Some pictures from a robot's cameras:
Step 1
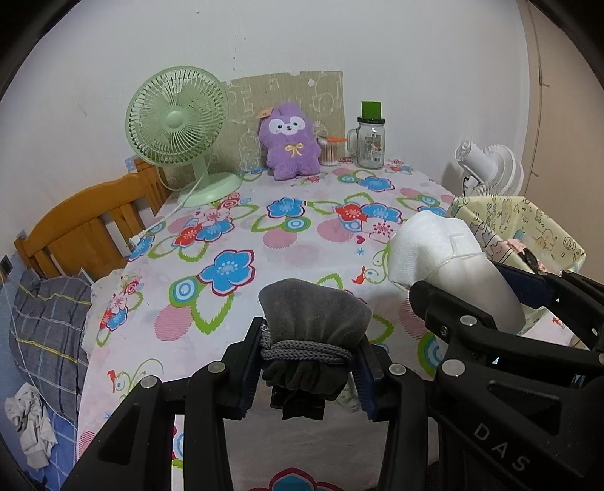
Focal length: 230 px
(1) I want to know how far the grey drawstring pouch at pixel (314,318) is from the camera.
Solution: 9.5 cm
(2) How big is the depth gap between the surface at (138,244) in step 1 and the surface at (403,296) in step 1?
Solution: 14.1 cm
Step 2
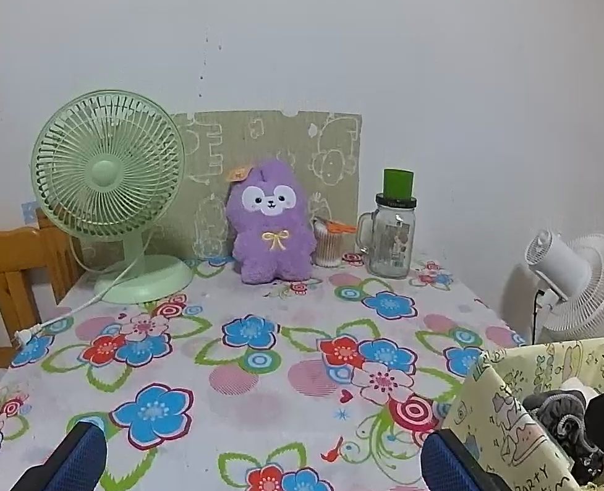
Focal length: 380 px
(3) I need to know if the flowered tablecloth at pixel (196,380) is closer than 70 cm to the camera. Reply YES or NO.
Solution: YES
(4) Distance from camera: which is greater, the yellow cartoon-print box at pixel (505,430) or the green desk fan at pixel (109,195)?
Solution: the green desk fan
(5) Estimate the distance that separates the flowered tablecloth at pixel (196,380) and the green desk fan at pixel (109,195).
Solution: 26.5 cm
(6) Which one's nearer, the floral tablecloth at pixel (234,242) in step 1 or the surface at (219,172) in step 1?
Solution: the floral tablecloth at pixel (234,242) in step 1
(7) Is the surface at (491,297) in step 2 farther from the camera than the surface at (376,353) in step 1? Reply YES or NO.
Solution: YES
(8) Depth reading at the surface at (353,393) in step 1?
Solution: 17.3 cm
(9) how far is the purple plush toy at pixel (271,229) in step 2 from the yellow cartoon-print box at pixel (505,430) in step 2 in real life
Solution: 46.7 cm
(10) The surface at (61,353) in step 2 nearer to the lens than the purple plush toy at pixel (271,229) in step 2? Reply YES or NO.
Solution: YES
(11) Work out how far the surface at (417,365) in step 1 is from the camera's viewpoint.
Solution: 18.4 cm
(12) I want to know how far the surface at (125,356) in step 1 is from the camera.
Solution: 20.2 cm
